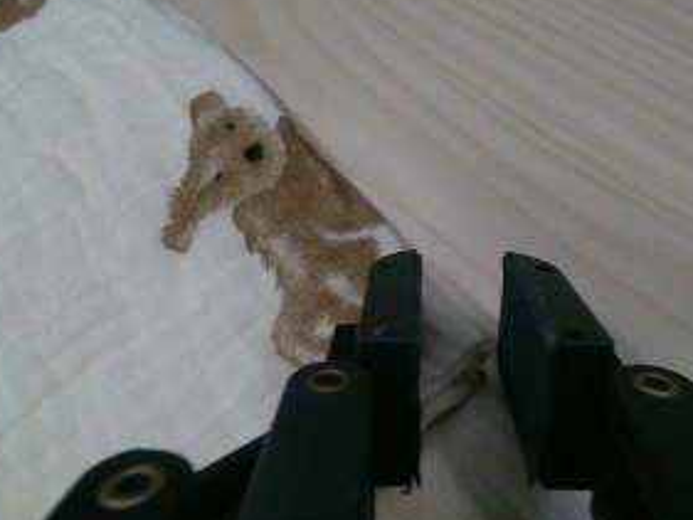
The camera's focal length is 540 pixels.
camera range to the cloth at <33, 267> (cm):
12
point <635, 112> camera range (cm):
14
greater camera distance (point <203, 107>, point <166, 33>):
point <166, 33>
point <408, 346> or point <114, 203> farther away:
point <114, 203>
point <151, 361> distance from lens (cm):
10
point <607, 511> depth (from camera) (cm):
6
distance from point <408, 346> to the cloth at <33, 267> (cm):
9
